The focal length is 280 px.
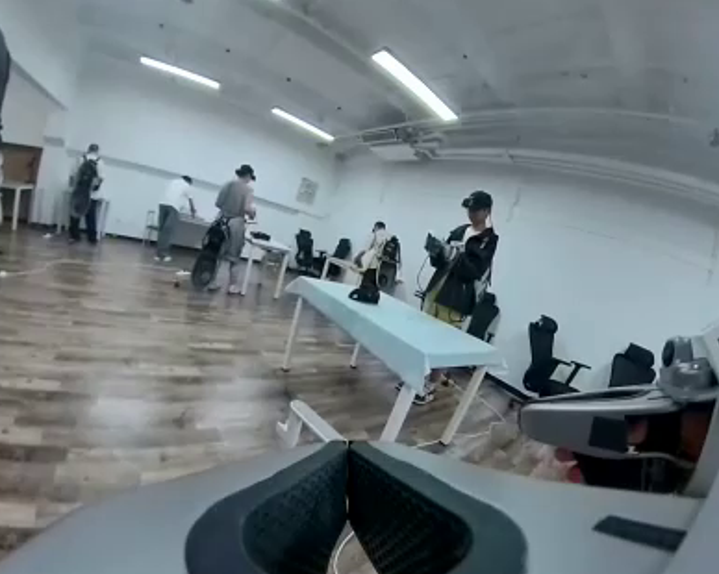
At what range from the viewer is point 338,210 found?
6.393 meters

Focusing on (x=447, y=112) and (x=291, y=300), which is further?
(x=291, y=300)

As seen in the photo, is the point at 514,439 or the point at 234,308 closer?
the point at 514,439

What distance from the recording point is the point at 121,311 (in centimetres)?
194.7

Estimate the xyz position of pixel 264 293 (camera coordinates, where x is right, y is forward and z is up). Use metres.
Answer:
(-1.414, 4.010, -0.089)

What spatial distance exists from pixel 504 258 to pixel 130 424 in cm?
410.1

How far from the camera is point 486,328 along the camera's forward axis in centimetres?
337.7

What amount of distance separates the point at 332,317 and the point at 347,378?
2.920 ft

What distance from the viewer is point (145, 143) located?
4.063 metres

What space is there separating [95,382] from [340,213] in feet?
18.851

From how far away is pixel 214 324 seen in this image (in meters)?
2.426

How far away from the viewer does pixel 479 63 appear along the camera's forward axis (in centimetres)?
273.8

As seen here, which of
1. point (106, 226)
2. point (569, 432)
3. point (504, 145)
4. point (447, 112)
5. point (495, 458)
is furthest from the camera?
point (106, 226)

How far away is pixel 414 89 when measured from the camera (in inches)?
103.20

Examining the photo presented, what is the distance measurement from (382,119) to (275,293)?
353.6cm

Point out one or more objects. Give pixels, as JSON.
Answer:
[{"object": "dustpan", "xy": [301, 417]}]

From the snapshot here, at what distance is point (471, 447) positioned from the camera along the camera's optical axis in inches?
70.46

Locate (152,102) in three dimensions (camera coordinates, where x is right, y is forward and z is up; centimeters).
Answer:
(-371.7, 390.3, 346.0)
